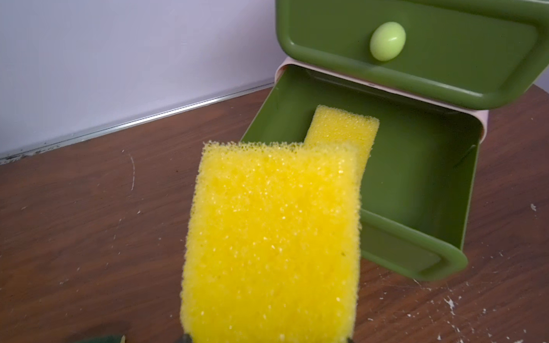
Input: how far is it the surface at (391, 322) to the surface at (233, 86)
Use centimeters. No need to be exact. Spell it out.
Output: forty-three centimetres
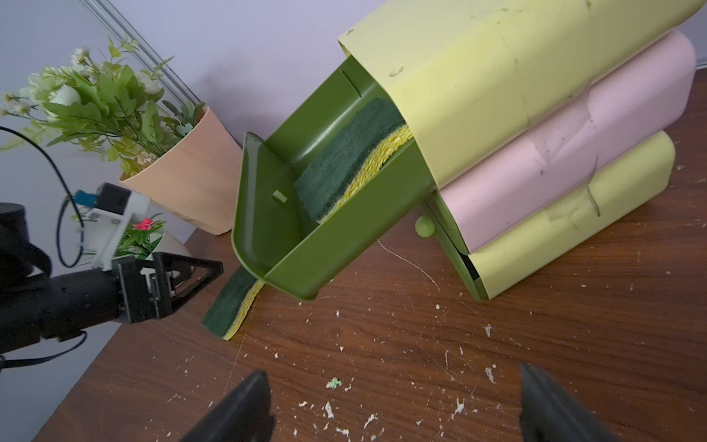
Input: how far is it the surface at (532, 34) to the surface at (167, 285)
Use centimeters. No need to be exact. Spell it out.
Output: forty centimetres
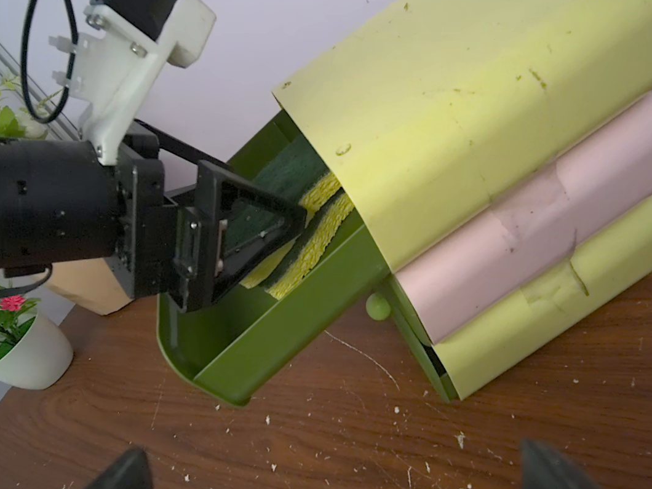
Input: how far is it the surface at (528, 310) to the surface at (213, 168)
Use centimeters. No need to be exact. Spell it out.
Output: twenty-three centimetres
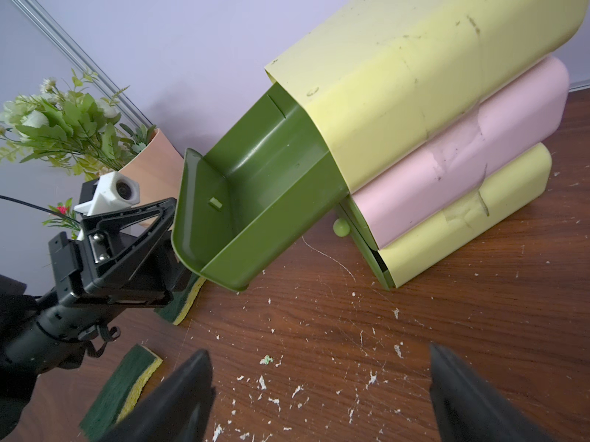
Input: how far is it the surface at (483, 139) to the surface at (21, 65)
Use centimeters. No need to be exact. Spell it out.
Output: ninety-three centimetres
